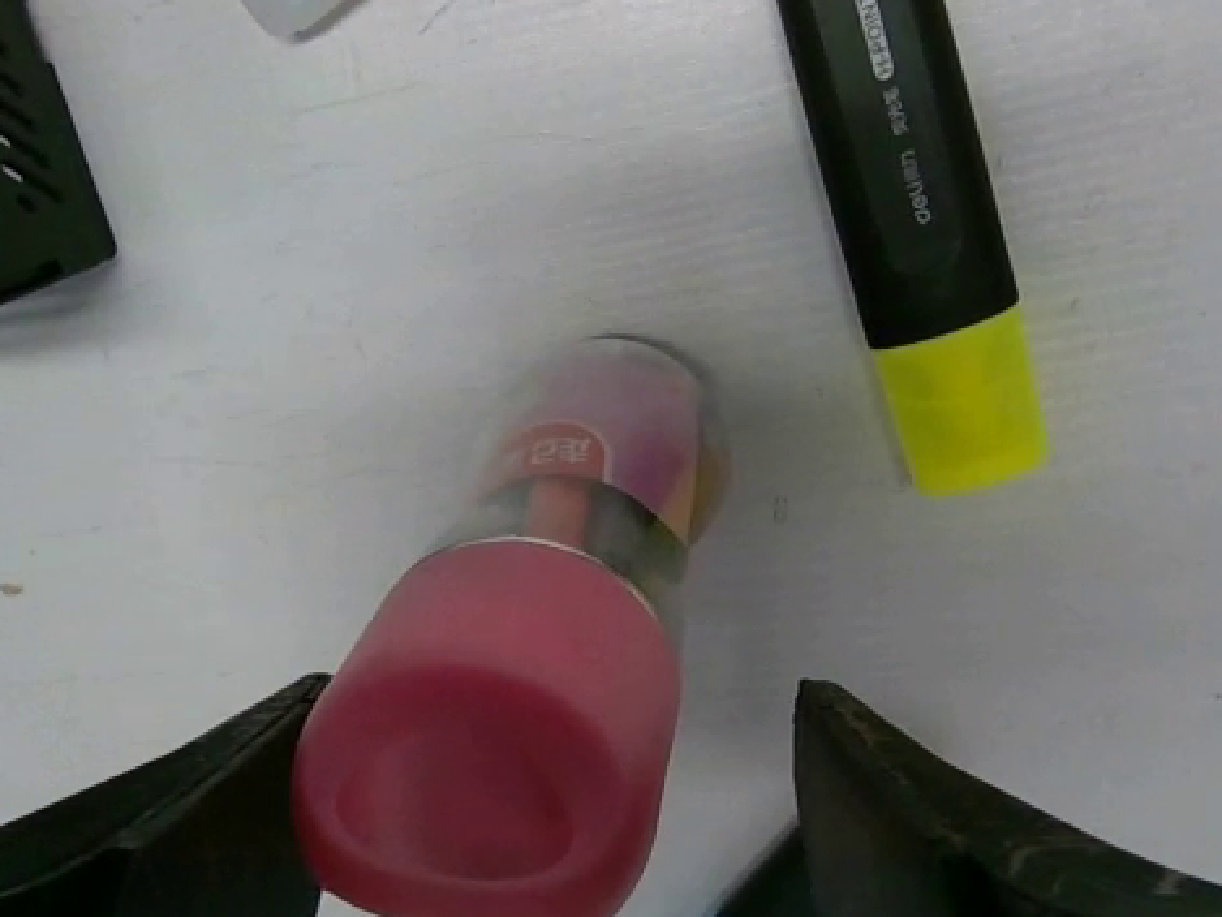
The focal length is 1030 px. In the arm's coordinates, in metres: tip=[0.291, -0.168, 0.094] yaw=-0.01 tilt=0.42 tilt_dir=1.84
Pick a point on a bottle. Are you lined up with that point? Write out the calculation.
Bottle: at (480, 767)
Going straight down, the gripper lands at: (566, 703)
Gap right in the picture ≈ -0.002 m
Gap up in the picture ≈ 0.017 m, ignoring height (the point only appears below the landing spot because of the viewpoint)
Picture right, in the arm's axes = (cos(yaw), sin(yaw)) = (cos(-0.01), sin(-0.01)) = (1.000, -0.010)
Picture up, in the arm's axes = (-sin(yaw), cos(yaw)) = (0.010, 1.000)
Move = gap right * picture right + gap up * picture up = -0.002 * (1.000, -0.010) + 0.017 * (0.010, 1.000) = (-0.002, 0.017) m
New position = tip + move = (0.291, -0.168) + (-0.002, 0.017) = (0.289, -0.151) m
Length of the move = sqrt((-0.002)^2 + 0.017^2) = 0.017 m
Lined up (within 0.02 m)? 0.017 < 0.02, so yes
